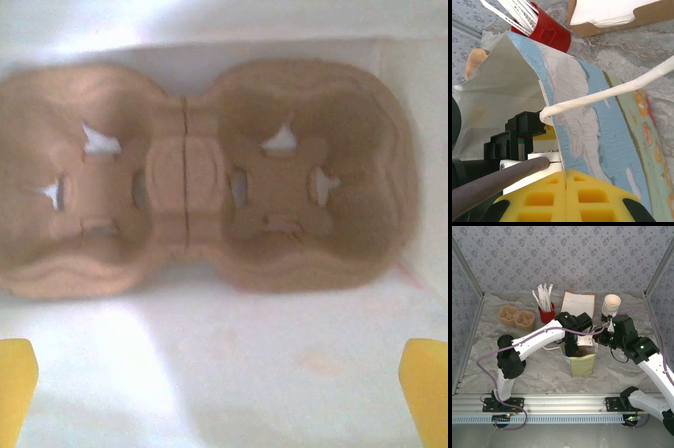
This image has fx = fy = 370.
Compute the x-y correction (end-effector frame, no approach) needed to point the gripper at the cardboard carrier at pixel (186, 178). I need it in centimeters. To face the cardboard carrier at pixel (186, 178) head-on, the hand should translate 1.9 centimeters left and 0.1 centimeters up.
How far ahead along the tool axis is the cardboard carrier at pixel (186, 178) from the TCP in centimeters? The approach-axis offset between the TCP and the cardboard carrier at pixel (186, 178) is 14.5 centimeters.
